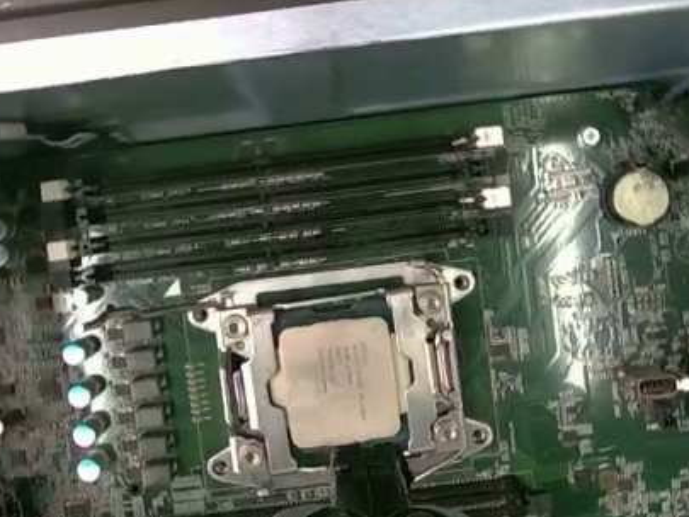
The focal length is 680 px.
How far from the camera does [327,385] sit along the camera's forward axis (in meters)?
0.238

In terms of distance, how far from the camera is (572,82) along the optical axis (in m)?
0.227

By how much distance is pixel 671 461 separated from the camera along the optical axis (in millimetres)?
253

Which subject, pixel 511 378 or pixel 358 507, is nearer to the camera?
pixel 358 507

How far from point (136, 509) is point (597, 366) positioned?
17.4 centimetres

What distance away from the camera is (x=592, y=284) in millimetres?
247

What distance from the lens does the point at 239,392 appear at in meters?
0.240

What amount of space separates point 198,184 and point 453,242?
9.3cm

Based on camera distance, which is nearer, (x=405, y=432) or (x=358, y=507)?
(x=358, y=507)

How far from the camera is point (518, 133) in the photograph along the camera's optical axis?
0.242m

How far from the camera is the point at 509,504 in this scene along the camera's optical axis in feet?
0.809

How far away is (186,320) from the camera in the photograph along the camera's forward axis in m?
0.243

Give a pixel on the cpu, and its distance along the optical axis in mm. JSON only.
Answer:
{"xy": [335, 381], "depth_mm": 238}

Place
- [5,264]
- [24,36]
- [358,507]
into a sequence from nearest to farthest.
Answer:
[24,36], [358,507], [5,264]

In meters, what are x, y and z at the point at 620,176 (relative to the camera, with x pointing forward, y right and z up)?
(0.239, 0.097, 0.029)

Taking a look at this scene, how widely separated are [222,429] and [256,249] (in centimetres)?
6.6

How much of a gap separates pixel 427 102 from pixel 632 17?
139 millimetres

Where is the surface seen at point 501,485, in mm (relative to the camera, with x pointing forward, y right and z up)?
(246, 55, -80)
